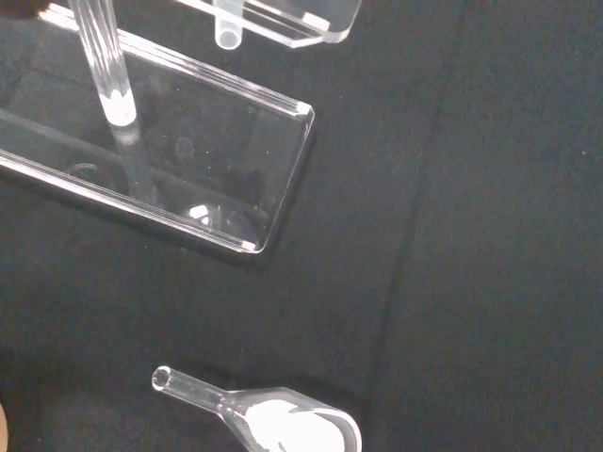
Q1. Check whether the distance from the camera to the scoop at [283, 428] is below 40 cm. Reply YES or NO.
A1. YES

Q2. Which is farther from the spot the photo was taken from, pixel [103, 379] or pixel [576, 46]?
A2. pixel [576, 46]

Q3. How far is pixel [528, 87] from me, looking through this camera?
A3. 37.8 cm

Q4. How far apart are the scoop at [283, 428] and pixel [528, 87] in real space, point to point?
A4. 26.4 cm

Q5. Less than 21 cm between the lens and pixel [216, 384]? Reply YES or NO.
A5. NO

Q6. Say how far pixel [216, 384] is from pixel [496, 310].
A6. 16.1 cm

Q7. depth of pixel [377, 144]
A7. 34.6 cm

